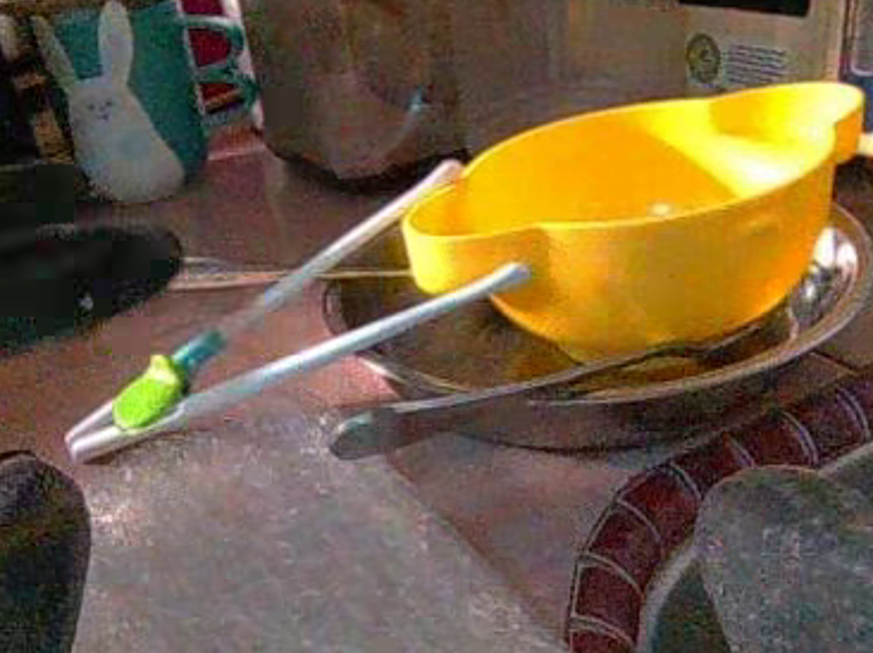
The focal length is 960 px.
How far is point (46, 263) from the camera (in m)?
0.257
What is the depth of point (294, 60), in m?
0.454
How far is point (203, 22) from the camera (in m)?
0.493
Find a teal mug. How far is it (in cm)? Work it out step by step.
Location: (151, 75)
Opposite edges: (57, 113), (240, 26)
Span in the image = sqrt((240 - 57)^2 + (113 - 26)^2) = 203 px
Physical span ≈ 10.5 cm
Distance from the camera = focal length * physical span / span in the image = 960 * 10.5 / 203 = 49.7 cm
